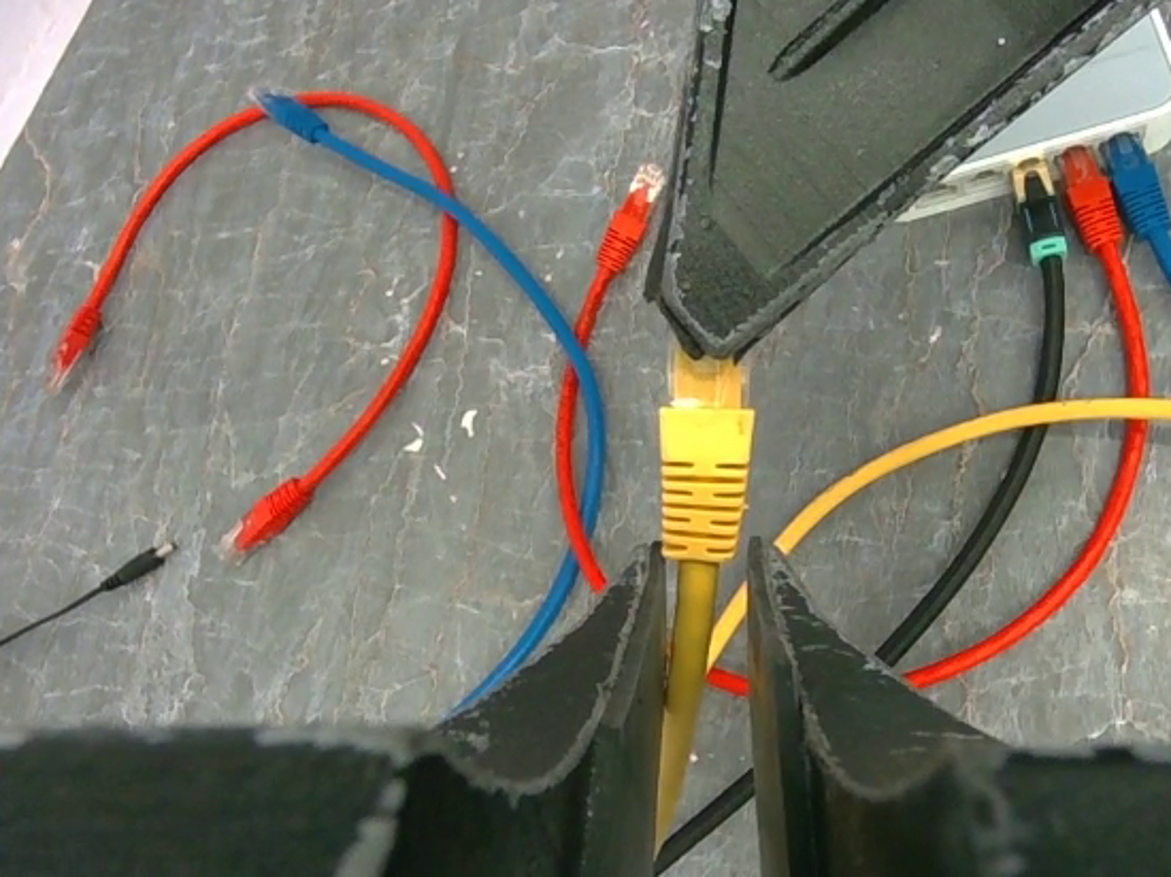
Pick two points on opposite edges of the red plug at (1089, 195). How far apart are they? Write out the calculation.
True size ≈ 3.8 cm
Edge pixels: (1074, 147), (1108, 255)
Apparent size = √((1108 − 1074)² + (255 − 147)²) = 113 px
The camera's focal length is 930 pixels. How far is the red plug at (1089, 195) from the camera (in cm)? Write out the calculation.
Distance = focal length × true size ÷ apparent size = 930 × 3.8 ÷ 113 = 31.3 cm
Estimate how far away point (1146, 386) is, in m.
0.28
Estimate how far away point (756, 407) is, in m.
0.33
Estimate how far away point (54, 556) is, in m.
0.41
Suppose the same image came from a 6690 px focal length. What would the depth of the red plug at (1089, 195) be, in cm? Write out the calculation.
Distance = focal length × true size ÷ apparent size = 6690 × 3.8 ÷ 113 = 225.0 cm
